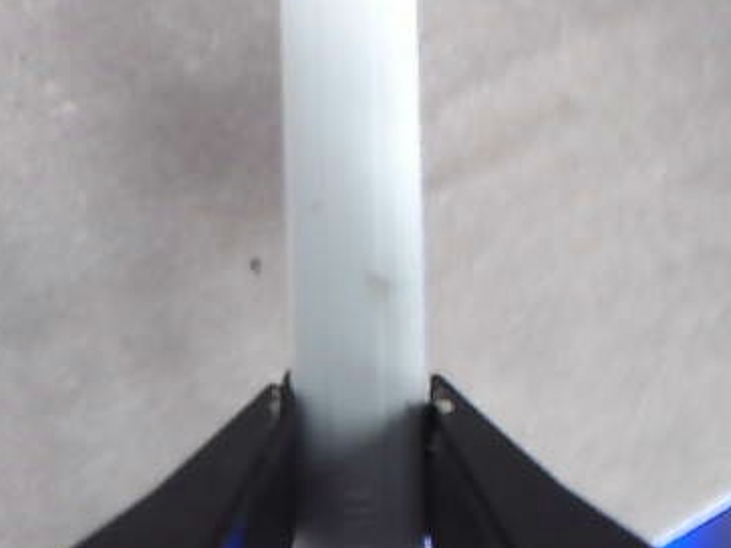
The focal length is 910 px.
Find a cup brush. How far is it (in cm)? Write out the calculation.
Position in the image: (347, 103)
Edges: (286, 223), (421, 219)
Size in pixels = sqrt((421 - 286)^2 + (223 - 219)^2) = 135 px
Real size: about 1.7 cm
Distance from the camera = focal length * real size / size in pixels = 910 * 1.7 / 135 = 11.5 cm
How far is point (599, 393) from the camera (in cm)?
32.7
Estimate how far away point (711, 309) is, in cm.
33.7
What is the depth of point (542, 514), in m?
0.090
